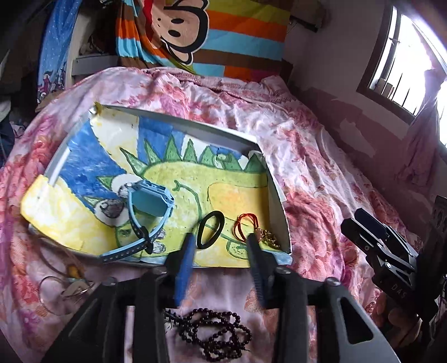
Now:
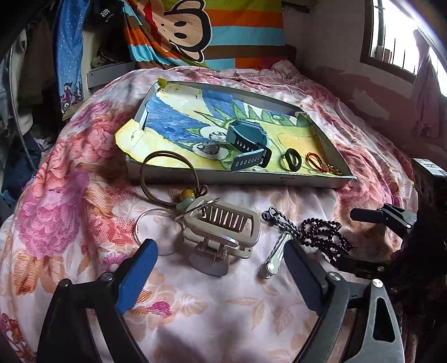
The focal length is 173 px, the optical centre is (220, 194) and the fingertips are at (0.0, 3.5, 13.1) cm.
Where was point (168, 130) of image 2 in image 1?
[80, 179]
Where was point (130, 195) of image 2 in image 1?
[37, 255]
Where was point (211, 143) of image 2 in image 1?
[117, 201]
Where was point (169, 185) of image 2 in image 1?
[64, 253]
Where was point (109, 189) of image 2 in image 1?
[28, 243]
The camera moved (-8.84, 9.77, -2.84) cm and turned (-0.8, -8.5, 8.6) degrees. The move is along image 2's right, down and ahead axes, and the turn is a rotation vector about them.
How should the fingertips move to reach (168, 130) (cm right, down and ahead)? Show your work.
Same point in image 1: (80, 179)
Lens distortion: too large to triangulate
Depth ~ 23.0 cm
Right of the camera ~ -7.5 cm
Down from the camera ~ -9.4 cm
From the fingertips = (right, down, depth) - fingertips = (-7.5, -9.4, 23.0) - (0.0, 3.5, 13.1) = (-7.5, -12.9, 9.9) cm
Between the fingers? no
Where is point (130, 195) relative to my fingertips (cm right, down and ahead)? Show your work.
Same point in image 1: (37, 255)
Lens distortion: too large to triangulate
Depth ~ 15.7 cm
Right of the camera ~ -9.2 cm
Down from the camera ~ 0.0 cm
From the fingertips = (right, down, depth) - fingertips = (-9.2, 0.0, 15.7) - (0.0, 3.5, 13.1) = (-9.2, -3.5, 2.6) cm
Between the fingers? no
